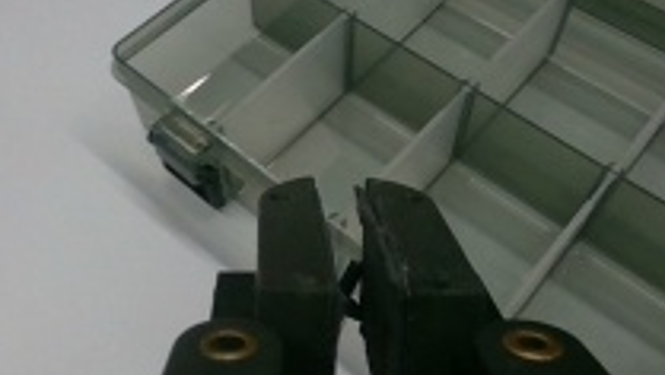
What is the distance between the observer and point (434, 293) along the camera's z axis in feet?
0.242

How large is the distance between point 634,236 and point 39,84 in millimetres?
219

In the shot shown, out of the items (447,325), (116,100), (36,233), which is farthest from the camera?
(116,100)

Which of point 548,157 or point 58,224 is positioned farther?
point 58,224

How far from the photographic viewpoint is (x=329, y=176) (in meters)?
0.245

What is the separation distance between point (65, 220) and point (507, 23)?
7.26 inches

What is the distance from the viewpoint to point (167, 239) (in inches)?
9.09

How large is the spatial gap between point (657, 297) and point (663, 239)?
2.6cm

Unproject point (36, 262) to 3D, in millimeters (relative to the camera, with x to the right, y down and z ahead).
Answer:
(-100, 25, 226)

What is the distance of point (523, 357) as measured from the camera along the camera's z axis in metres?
0.068

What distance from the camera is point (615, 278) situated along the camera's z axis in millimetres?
224

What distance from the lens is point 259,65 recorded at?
0.885 ft

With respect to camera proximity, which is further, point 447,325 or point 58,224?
point 58,224

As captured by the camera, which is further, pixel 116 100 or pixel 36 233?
pixel 116 100

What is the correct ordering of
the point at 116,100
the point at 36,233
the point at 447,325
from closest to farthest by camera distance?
the point at 447,325
the point at 36,233
the point at 116,100

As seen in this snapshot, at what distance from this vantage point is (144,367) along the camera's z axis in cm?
20.8

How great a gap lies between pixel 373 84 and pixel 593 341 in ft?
0.362

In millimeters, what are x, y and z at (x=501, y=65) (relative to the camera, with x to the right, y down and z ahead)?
(53, -39, 225)

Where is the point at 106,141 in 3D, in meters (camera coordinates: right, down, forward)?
(-0.085, -0.017, 0.252)

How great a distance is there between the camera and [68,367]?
0.207m

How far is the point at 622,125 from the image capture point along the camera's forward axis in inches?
10.02

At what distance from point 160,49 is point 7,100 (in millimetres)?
74

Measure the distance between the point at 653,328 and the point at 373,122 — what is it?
113mm
